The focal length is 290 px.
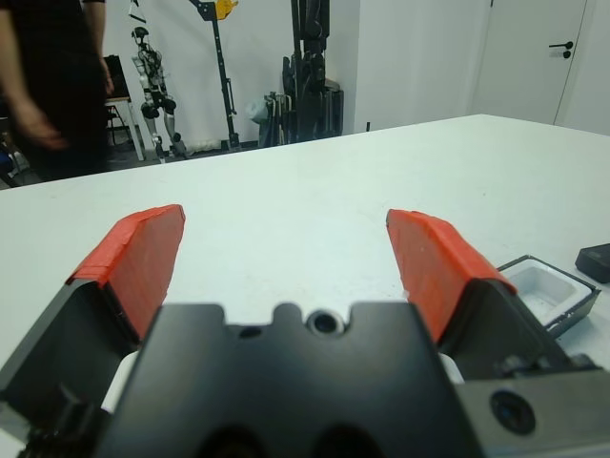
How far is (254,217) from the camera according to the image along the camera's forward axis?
1.110 feet

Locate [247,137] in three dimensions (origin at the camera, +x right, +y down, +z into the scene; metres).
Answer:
(-0.394, -1.018, 2.860)

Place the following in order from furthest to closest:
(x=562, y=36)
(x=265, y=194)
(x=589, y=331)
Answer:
(x=562, y=36) > (x=265, y=194) > (x=589, y=331)

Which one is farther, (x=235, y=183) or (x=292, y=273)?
(x=235, y=183)

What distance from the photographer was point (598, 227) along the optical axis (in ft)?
0.928

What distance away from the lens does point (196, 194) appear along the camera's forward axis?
408 mm

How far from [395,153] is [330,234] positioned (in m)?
0.331

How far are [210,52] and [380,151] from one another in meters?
2.546

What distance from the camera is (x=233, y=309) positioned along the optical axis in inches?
8.31

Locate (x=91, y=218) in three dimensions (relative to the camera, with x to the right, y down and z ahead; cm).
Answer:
(-24.2, -2.7, 35.5)

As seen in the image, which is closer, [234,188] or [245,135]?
[234,188]

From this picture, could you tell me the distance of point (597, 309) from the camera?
19.1cm

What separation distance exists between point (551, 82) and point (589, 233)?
1.681 m

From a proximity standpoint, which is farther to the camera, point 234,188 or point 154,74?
point 154,74

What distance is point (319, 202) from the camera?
1.187 ft

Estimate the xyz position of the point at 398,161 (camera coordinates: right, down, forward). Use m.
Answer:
(0.193, -0.135, 0.495)

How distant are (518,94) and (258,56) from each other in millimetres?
2010

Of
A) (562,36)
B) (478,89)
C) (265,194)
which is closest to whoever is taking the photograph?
(265,194)

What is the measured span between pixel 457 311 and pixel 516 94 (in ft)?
6.725

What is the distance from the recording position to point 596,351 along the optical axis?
0.538 ft

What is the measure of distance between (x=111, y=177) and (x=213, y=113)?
2508 millimetres

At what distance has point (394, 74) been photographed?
162.6 cm

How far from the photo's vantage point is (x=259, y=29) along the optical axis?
246.1cm
